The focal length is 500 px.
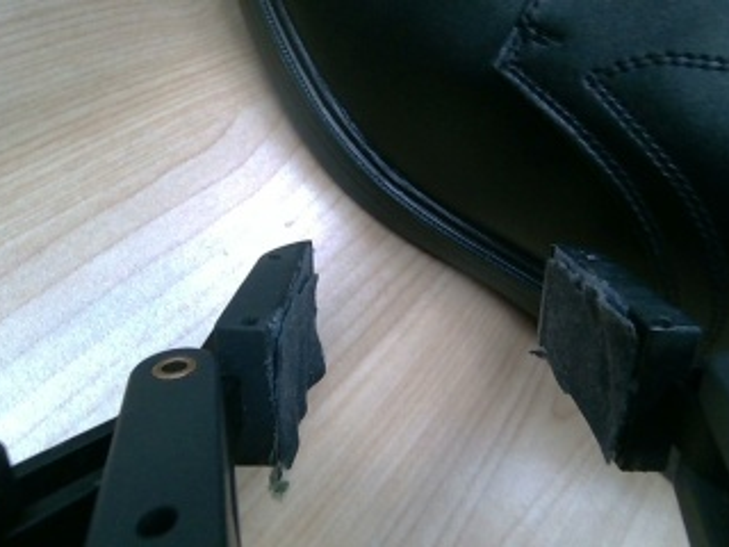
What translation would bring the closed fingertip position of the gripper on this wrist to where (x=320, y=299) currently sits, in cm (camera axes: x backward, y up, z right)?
(-2.5, -0.5, -2.6)

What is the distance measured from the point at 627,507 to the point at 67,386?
15.3 centimetres

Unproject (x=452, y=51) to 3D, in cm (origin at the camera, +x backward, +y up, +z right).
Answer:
(-11.4, 5.2, 2.0)

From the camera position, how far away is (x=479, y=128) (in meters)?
0.12

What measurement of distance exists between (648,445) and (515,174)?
68 mm

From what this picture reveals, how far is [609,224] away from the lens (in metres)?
0.09

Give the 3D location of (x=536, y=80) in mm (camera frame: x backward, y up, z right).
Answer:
(-107, 42, 38)

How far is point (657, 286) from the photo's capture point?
0.09 meters

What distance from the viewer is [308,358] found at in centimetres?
9.9

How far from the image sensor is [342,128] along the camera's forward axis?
0.14 metres

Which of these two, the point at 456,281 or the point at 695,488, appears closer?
the point at 695,488

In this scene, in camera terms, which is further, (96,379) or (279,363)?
(96,379)

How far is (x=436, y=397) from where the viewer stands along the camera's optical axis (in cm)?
13.6

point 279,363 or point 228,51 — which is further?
point 228,51

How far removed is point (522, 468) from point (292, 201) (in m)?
0.10

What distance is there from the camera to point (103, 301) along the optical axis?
12.0 cm

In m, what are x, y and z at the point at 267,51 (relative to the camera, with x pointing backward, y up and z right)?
(-0.148, 0.066, -0.029)

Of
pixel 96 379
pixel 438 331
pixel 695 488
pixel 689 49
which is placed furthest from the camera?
pixel 438 331

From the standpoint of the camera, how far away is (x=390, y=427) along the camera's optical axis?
130 mm

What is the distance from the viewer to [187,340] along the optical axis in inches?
4.83

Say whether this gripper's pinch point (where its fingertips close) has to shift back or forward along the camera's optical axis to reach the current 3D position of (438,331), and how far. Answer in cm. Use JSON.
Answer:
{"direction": "forward", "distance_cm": 3.2}

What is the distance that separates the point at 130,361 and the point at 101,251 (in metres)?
0.03

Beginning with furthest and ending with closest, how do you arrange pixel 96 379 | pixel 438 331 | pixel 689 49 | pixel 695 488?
1. pixel 438 331
2. pixel 96 379
3. pixel 689 49
4. pixel 695 488

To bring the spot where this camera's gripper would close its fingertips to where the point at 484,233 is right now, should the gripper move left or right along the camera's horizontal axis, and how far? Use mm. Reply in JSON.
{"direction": "right", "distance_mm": 20}

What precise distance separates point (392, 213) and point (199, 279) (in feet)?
0.18

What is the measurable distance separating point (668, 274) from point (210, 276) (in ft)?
0.34

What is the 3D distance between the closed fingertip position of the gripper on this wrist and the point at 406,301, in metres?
0.03
